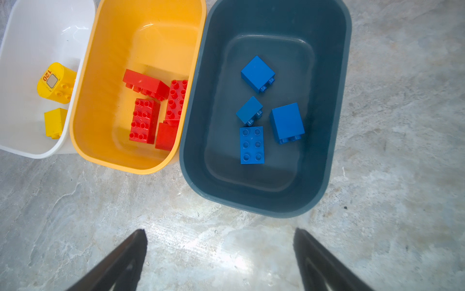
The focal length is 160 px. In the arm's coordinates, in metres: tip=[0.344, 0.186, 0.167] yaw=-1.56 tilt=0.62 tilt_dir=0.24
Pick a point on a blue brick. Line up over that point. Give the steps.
Blue brick: at (252, 154)
Going straight down, the gripper lands at: (232, 205)
Error right in the picture ≈ 0.025 m
Error up in the picture ≈ 0.056 m
Picture right, in the arm's axes = (cos(yaw), sin(yaw)) = (cos(-1.56), sin(-1.56)) = (0.011, -1.000)
Picture up, in the arm's axes = (-sin(yaw), cos(yaw)) = (1.000, 0.011)
Move = error right × picture right + error up × picture up = 0.025 × (0.011, -1.000) + 0.056 × (1.000, 0.011) = (0.056, -0.024) m
New position = tip + move = (0.344, 0.186) + (0.056, -0.024) = (0.400, 0.162) m
Distance to move = √(0.056² + (-0.024)²) = 0.061 m
Lined up before the move (within 0.02 m)? 0.061 ≥ 0.02, so no
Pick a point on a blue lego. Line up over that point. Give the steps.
Blue lego: at (257, 74)
Going straight down, the gripper lands at: (232, 205)
Error right in the picture ≈ 0.035 m
Error up in the picture ≈ 0.164 m
Picture right, in the arm's axes = (cos(yaw), sin(yaw)) = (cos(-1.56), sin(-1.56)) = (0.011, -1.000)
Picture up, in the arm's axes = (-sin(yaw), cos(yaw)) = (1.000, 0.011)
Move = error right × picture right + error up × picture up = 0.035 × (0.011, -1.000) + 0.164 × (1.000, 0.011) = (0.164, -0.033) m
New position = tip + move = (0.344, 0.186) + (0.164, -0.033) = (0.508, 0.153) m
Distance to move = √(0.164² + (-0.033)²) = 0.167 m
Lined up before the move (within 0.02 m)? 0.167 ≥ 0.02, so no
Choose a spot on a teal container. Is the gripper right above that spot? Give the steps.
Teal container: at (298, 33)
Going straight down, the gripper lands at: (232, 205)
Error right in the picture ≈ 0.094 m
Error up in the picture ≈ 0.217 m
Picture right, in the arm's axes = (cos(yaw), sin(yaw)) = (cos(-1.56), sin(-1.56)) = (0.011, -1.000)
Picture up, in the arm's axes = (-sin(yaw), cos(yaw)) = (1.000, 0.011)
Move = error right × picture right + error up × picture up = 0.094 × (0.011, -1.000) + 0.217 × (1.000, 0.011) = (0.218, -0.092) m
New position = tip + move = (0.344, 0.186) + (0.218, -0.092) = (0.562, 0.094) m
Distance to move = √(0.218² + (-0.092)²) = 0.237 m
Lined up (within 0.02 m)? 0.237 ≥ 0.02, so no
